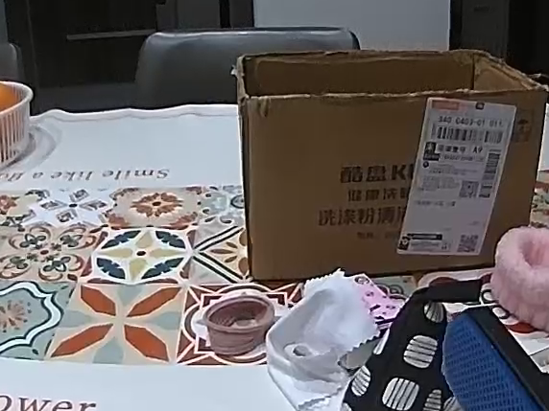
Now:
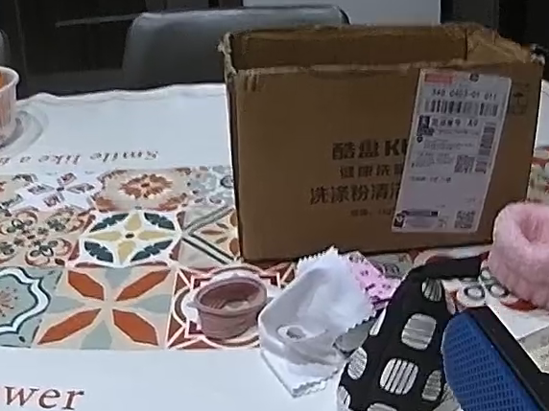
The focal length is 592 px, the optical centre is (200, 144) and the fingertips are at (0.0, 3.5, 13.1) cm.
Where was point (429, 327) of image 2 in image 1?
[431, 347]
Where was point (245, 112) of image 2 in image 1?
[257, 136]
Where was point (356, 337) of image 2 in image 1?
[360, 356]
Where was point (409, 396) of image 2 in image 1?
out of view
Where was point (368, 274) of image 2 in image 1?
[373, 295]
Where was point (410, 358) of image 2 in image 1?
[411, 377]
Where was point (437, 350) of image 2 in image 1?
[438, 369]
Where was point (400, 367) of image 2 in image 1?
[402, 385]
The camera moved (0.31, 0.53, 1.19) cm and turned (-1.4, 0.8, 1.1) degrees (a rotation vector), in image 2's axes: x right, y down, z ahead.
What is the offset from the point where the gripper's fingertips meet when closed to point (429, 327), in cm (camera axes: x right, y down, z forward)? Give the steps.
Match in image 1: (431, 347)
Lens distortion: too large to triangulate
Depth by eye: about 26.3 cm
Right of the camera: about 11.2 cm
Down from the camera: about 8.9 cm
Offset = (right, down, depth) - fingertips = (11.2, 8.9, 26.3) - (0.0, 3.5, 13.1) = (11.2, 5.4, 13.2) cm
If I closed now, would that point be between the fingertips? no
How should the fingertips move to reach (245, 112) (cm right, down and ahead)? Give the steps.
Match in image 1: (257, 136)
Lens distortion: small
With the camera's turn undone = (257, 136) rotated by (1.4, -0.8, -1.1) degrees = (248, 121)
Shift in y = 121 - 112 = 9 px, too small to triangulate
Depth by eye: about 39.1 cm
Right of the camera = (x - centre x) * depth / focal length = (245 - 200) * 39.1 / 592 = 3.0 cm
Down from the camera = (y - centre y) * depth / focal length = (112 - 144) * 39.1 / 592 = -2.1 cm
Offset = (right, down, depth) - fingertips = (3.0, -2.1, 39.1) - (0.0, 3.5, 13.1) = (3.0, -5.6, 26.0) cm
If I closed now, would that point be between the fingertips? no
